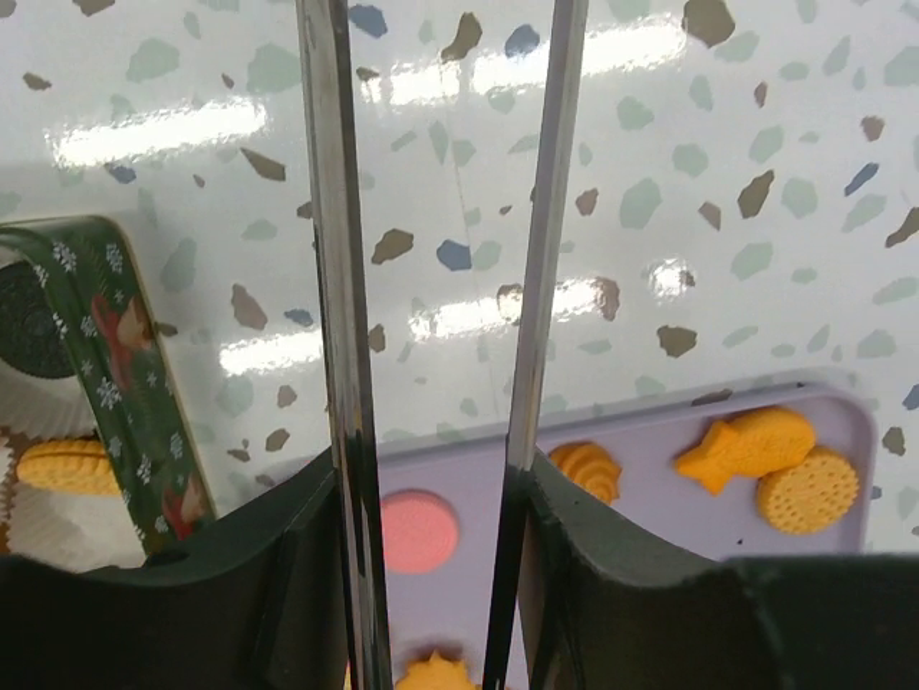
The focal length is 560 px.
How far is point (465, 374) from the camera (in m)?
0.25
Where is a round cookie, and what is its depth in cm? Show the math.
Location: (801, 499)
Edges: (765, 519), (853, 470)
Apparent size = sqrt((853 - 765)^2 + (519 - 470)^2) = 101 px
Real size: about 4.8 cm
Depth = focal length * real size / apparent size = 560 * 4.8 / 101 = 26.6 cm
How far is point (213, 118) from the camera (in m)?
0.21
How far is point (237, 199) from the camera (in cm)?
21.7
